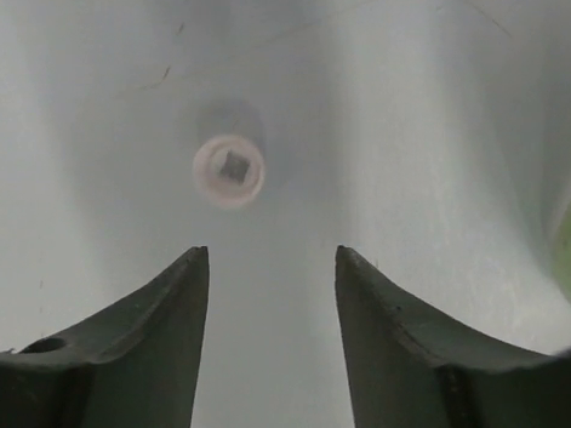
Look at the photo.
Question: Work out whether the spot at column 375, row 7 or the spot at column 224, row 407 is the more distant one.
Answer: The spot at column 224, row 407

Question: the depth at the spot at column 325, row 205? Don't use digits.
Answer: Twenty-one centimetres

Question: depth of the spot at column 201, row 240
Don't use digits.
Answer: Twenty-two centimetres

